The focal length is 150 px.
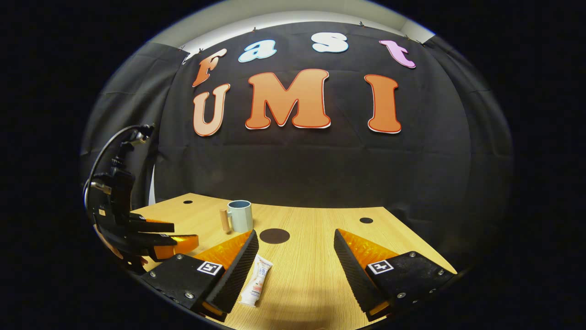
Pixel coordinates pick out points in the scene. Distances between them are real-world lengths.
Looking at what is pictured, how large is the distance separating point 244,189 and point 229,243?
0.596 metres

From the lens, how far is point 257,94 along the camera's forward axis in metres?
0.512

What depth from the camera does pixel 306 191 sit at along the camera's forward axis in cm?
61.0

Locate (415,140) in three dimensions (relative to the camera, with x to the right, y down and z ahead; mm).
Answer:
(477, -129, 425)

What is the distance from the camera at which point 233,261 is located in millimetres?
82

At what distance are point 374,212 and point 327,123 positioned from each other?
476 mm

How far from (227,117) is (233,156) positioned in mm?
209

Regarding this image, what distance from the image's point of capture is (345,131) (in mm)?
493

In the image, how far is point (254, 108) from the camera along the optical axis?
1.758ft

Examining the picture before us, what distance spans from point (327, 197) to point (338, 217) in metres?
0.105

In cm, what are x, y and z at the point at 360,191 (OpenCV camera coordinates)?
(27.2, 10.6, 56.0)

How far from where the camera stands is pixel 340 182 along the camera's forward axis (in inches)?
22.38

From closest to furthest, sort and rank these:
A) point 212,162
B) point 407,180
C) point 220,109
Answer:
point 407,180 < point 220,109 < point 212,162

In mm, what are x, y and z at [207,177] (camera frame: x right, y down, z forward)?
(-483, 49, 702)

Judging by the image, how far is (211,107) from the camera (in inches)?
22.98

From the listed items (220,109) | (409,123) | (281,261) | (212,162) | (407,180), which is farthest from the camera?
(212,162)

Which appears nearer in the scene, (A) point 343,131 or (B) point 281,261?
(B) point 281,261

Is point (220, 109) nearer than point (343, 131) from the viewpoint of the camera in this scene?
No

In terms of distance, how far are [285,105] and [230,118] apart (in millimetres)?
262

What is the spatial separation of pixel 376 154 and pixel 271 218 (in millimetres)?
496

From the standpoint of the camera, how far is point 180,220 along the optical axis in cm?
43.9

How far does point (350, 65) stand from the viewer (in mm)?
413

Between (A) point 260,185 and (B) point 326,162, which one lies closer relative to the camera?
(B) point 326,162
